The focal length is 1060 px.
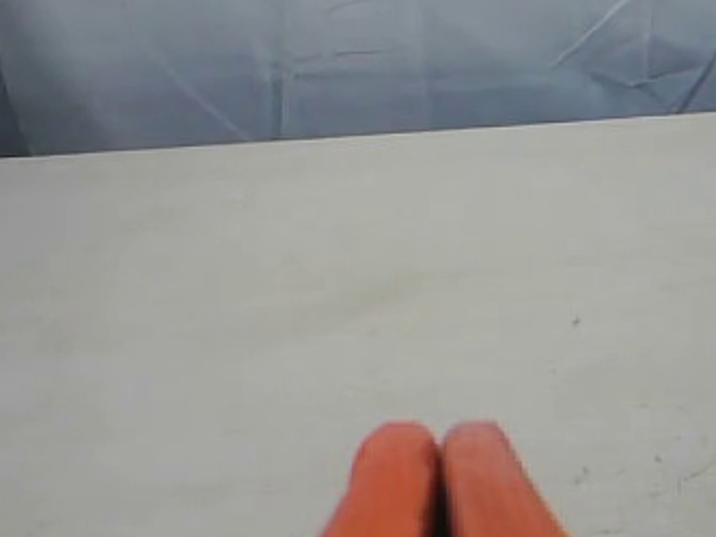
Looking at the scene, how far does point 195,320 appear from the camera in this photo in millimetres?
533

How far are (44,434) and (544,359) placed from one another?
219 mm

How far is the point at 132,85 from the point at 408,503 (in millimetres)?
695

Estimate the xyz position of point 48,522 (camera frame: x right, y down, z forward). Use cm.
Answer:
(-11.7, 9.6, 41.8)

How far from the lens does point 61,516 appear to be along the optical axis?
1.382 feet

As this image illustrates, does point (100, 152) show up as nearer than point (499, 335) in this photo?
No

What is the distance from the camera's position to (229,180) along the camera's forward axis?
2.209 ft

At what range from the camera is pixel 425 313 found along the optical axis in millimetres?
517

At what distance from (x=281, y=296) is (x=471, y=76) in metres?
0.272

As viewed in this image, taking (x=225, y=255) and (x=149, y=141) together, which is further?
(x=149, y=141)

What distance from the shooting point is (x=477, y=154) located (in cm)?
67.2

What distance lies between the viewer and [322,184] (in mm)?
657

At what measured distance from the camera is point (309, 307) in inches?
20.95

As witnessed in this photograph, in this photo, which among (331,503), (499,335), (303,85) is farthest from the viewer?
(303,85)

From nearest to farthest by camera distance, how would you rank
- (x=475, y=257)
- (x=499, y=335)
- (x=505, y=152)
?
(x=499, y=335) < (x=475, y=257) < (x=505, y=152)

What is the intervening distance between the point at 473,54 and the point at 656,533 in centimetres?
43.0

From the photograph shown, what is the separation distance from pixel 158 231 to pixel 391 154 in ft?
0.524

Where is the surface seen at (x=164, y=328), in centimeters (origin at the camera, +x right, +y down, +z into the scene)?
(-9.4, 2.9, 53.0)

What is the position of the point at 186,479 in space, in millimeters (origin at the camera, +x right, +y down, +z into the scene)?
(-67, 83, 431)

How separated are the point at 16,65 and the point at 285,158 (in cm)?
21.0

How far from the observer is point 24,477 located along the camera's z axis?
0.443 metres

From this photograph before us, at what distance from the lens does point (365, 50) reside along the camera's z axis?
732mm

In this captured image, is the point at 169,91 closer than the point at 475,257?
No
